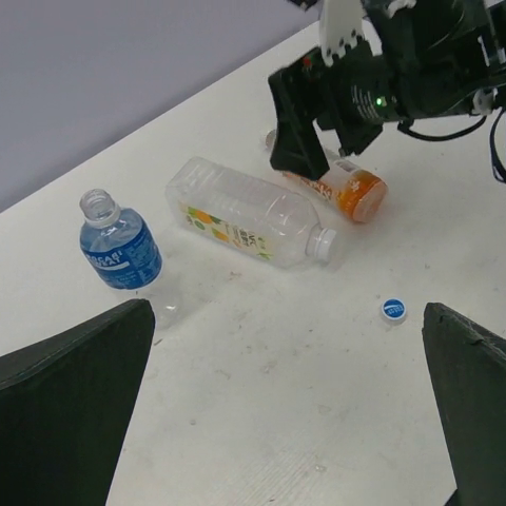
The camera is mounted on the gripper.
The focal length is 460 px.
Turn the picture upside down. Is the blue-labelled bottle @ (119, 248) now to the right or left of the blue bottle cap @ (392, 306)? right
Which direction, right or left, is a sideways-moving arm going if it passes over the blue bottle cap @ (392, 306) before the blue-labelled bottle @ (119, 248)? left
